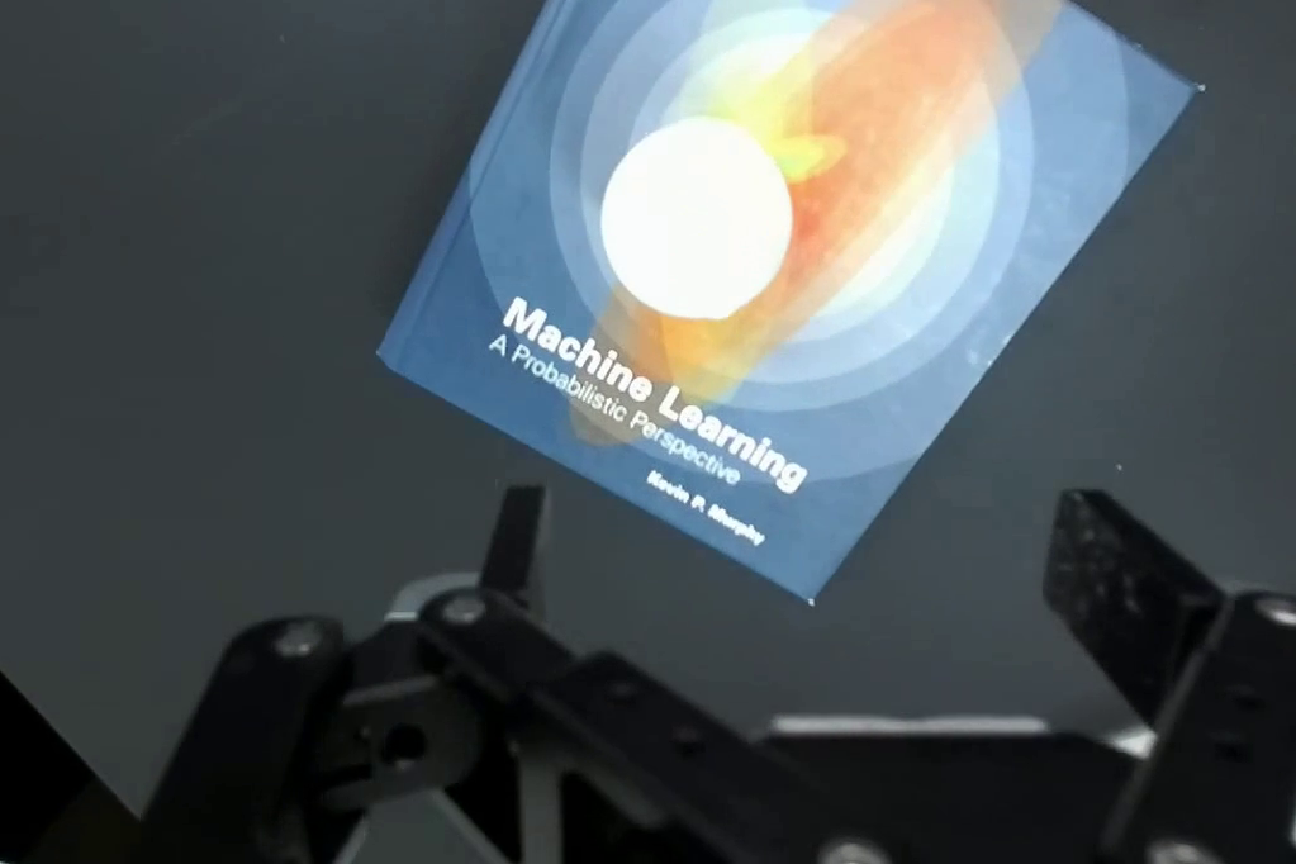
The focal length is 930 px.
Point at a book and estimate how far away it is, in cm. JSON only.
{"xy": [815, 146], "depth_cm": 33.1}
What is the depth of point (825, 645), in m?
0.452
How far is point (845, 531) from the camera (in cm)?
38.2
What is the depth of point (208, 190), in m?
0.401
